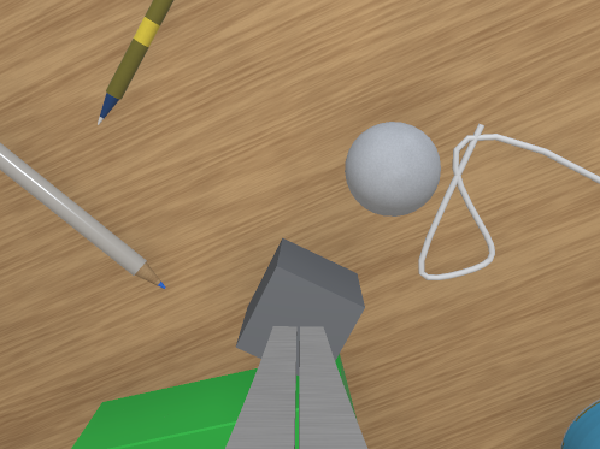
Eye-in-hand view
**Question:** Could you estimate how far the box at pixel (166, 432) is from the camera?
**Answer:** approx. 249 millimetres

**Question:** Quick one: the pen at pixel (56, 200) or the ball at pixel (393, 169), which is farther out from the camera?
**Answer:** the pen

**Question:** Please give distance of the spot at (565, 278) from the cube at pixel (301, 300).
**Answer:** approx. 142 millimetres

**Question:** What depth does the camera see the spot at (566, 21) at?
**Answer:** approx. 237 millimetres

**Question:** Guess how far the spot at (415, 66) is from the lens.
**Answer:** approx. 244 millimetres

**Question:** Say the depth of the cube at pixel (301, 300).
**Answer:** approx. 230 millimetres

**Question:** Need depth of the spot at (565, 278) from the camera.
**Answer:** approx. 269 millimetres

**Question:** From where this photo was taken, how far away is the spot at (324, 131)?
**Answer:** approx. 253 millimetres

